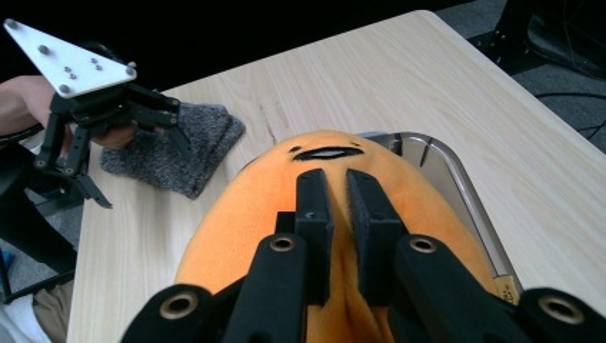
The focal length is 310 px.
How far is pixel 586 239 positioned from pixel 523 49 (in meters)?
1.486

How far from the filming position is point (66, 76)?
0.261 m

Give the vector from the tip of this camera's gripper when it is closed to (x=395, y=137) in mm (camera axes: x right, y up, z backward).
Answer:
(60, 32, -120)

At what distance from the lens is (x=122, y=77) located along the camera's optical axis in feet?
0.938

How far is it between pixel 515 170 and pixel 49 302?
1.997 feet

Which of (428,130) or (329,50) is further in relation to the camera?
(329,50)

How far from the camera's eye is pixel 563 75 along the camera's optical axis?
1321mm

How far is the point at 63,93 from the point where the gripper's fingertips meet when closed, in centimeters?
26.9

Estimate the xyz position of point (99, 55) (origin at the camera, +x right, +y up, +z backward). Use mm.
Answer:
(-184, 105, -279)

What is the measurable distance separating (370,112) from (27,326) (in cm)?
51.7

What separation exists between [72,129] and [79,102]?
0.034 metres

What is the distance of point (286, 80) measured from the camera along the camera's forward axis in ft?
1.602

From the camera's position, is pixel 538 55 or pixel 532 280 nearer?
pixel 532 280

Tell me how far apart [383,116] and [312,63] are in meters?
0.163

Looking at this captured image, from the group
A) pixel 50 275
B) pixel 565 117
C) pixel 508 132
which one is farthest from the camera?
pixel 565 117

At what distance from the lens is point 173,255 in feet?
1.131

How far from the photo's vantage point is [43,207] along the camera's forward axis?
1.266 m

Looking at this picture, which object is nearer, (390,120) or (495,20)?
(390,120)

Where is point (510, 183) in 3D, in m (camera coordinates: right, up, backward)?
(0.226, -0.013, -0.336)

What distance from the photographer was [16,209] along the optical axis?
44.3 cm

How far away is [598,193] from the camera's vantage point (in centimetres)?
31.6

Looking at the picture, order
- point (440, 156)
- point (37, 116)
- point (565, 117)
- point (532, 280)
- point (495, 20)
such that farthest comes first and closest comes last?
point (495, 20), point (565, 117), point (37, 116), point (532, 280), point (440, 156)

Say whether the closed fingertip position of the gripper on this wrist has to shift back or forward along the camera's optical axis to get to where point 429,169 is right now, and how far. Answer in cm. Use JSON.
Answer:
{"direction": "forward", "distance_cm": 11.9}

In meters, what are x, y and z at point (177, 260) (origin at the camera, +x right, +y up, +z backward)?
(-0.137, -0.098, -0.340)

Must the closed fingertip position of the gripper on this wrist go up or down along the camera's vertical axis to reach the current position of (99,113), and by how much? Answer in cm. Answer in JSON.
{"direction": "up", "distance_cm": 6.4}

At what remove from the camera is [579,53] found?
50.91 inches

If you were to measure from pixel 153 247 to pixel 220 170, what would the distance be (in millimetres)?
120
